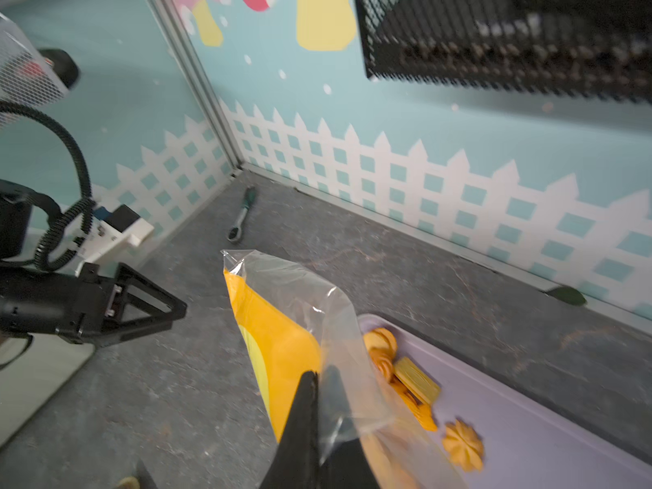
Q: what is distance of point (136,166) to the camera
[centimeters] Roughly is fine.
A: 57 cm.
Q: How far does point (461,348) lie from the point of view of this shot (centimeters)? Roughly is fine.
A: 39 cm.
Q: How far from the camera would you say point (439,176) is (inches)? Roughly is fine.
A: 17 in.
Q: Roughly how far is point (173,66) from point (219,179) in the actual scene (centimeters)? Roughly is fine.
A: 27 cm.
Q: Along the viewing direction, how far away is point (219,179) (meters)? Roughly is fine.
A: 0.76 m.
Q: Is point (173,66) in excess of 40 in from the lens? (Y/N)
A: N.
